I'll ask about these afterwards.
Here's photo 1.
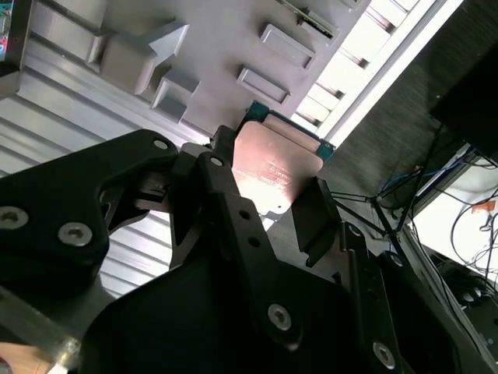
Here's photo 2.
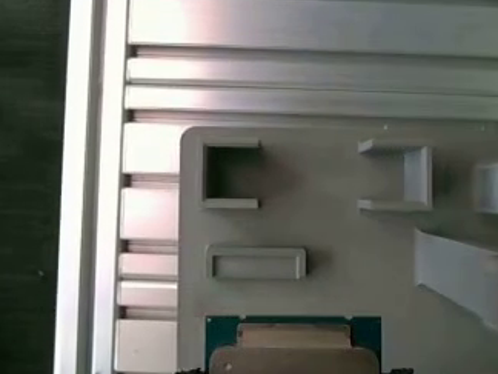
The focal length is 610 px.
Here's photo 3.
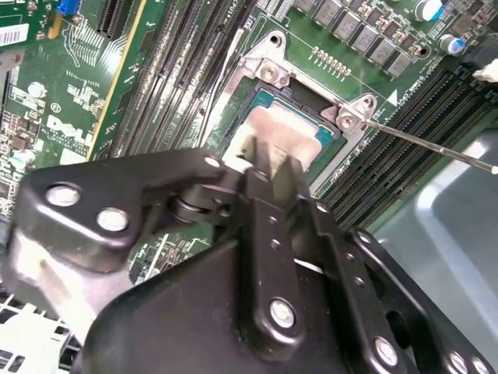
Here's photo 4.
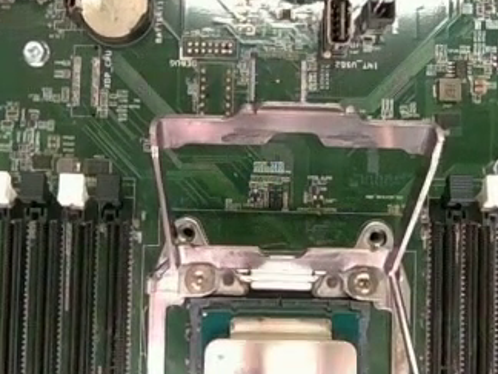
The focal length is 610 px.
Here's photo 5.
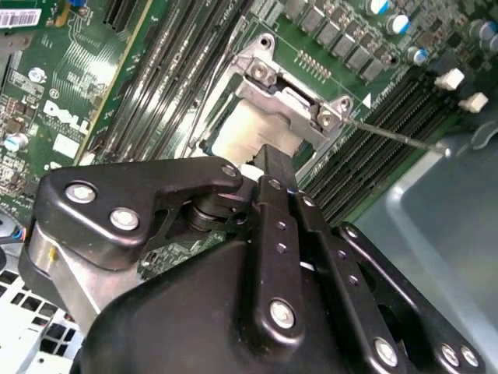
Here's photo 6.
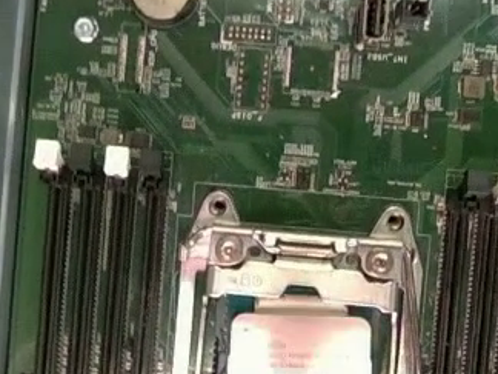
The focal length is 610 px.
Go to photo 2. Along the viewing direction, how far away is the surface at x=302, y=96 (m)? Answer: 0.373
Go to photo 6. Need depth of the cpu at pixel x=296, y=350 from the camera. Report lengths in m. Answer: 0.187
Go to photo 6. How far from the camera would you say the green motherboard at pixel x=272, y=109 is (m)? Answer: 0.192
